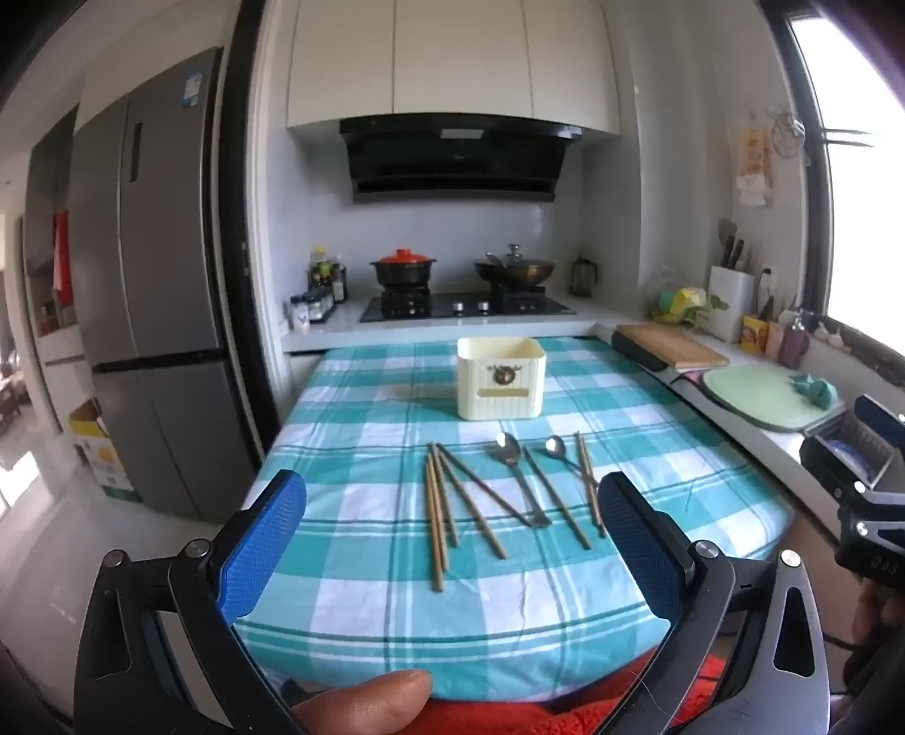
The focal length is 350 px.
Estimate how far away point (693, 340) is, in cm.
85.3
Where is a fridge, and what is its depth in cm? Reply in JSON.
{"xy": [152, 328], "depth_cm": 86.6}
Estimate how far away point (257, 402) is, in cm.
100.5
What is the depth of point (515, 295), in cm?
127.3
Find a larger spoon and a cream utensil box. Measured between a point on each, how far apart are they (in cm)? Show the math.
Larger spoon: at (510, 453), depth: about 53.9 cm
Cream utensil box: at (501, 371), depth: about 61.5 cm
Difference in the image plane: about 13.1 cm
Depth difference = 61.5 - 53.9 = 7.6 cm
Total distance = sqrt(difference in the image plane^2 + depth difference^2) = sqrt(13.1^2 + 7.6^2) = 15.1 cm
